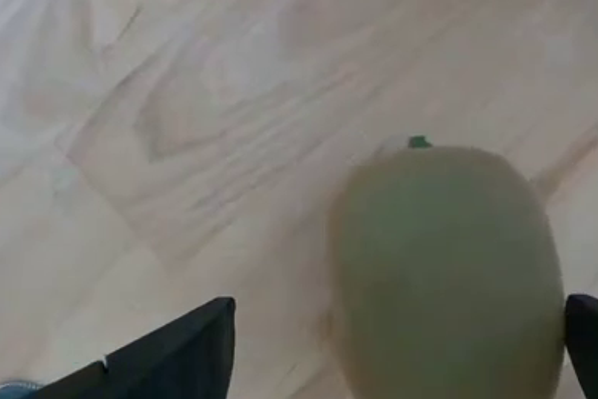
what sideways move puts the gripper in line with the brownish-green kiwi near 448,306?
Right 1.1 centimeters
